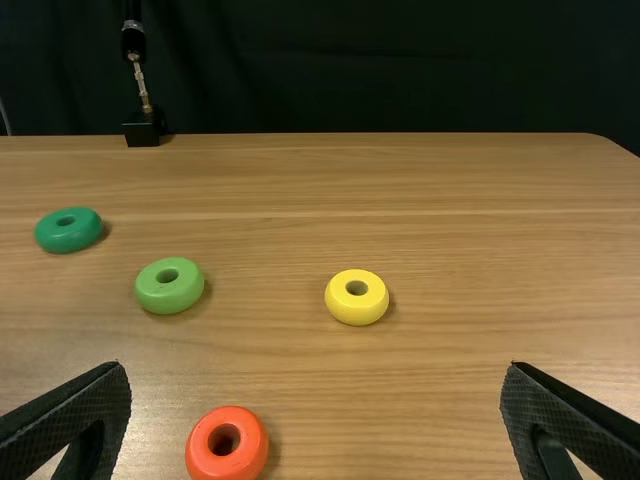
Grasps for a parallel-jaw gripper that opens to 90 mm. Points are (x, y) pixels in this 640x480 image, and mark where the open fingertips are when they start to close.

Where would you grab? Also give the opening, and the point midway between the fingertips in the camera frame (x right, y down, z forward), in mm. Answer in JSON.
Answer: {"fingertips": [[124, 306], [216, 278]], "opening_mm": 74, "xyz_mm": [-114, 41, 315]}

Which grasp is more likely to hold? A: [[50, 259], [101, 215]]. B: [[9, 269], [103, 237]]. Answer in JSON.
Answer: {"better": "A", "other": "slips"}

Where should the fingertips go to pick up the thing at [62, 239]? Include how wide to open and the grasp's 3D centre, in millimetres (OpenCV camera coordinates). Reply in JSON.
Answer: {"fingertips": [[25, 250], [113, 221]], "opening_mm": 79, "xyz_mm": [-238, -6, 378]}

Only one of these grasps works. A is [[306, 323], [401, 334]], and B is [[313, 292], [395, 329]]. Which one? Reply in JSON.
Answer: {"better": "B", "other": "slips"}

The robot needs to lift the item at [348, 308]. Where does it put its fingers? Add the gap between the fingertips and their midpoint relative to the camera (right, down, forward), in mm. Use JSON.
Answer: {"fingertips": [[312, 299], [400, 309]], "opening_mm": 69, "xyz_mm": [33, 49, 304]}

